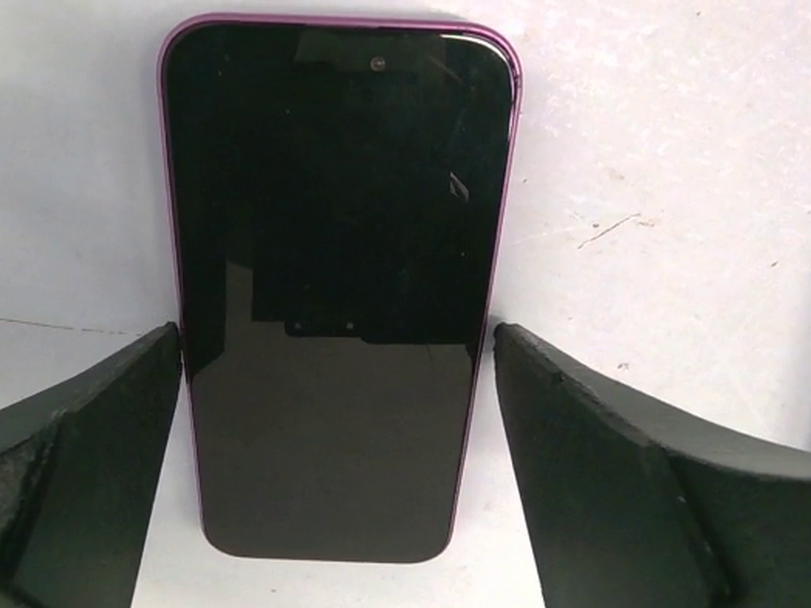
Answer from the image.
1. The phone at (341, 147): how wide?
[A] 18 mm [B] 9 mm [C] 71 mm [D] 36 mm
C
